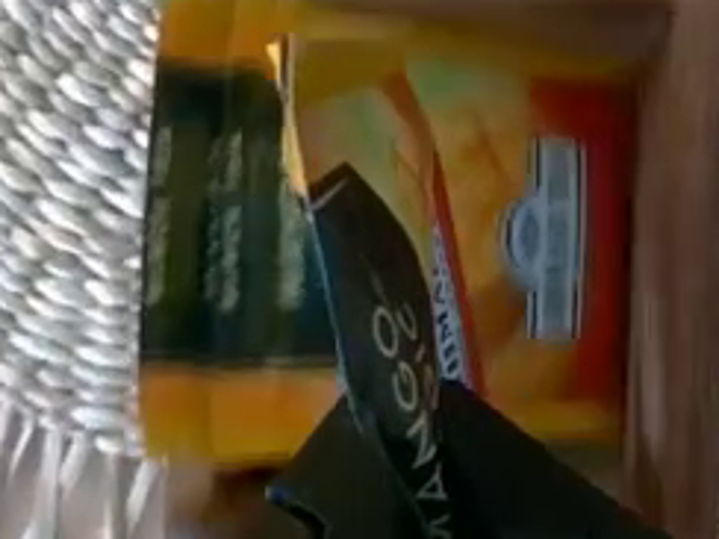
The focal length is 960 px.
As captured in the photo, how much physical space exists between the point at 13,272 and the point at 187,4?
0.089m

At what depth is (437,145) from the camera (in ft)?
0.439

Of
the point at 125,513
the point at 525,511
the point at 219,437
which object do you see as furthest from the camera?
the point at 125,513

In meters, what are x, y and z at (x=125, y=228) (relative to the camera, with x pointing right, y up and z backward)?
(-0.048, 0.008, -0.194)

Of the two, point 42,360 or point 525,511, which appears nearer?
point 525,511

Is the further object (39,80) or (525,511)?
(39,80)

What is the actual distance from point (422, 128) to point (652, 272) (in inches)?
1.54

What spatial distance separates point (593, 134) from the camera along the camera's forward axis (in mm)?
141

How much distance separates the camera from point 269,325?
0.412ft

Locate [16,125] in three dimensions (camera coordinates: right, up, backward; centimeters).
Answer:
(-7.2, 3.0, -19.8)

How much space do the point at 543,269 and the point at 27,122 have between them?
117mm

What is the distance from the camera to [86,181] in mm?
196

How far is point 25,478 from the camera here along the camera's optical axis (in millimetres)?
197

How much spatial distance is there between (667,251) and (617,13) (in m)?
0.035

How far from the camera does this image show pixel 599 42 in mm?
141

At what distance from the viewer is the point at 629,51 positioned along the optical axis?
14.2 centimetres

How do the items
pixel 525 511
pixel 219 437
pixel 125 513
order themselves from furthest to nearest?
pixel 125 513
pixel 219 437
pixel 525 511

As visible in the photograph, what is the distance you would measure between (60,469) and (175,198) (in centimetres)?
9.2

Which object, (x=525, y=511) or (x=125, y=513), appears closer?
(x=525, y=511)

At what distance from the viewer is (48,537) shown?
0.196m

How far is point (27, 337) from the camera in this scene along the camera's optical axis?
7.74 inches

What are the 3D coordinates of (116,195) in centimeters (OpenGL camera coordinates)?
(-5.0, 1.5, -19.5)
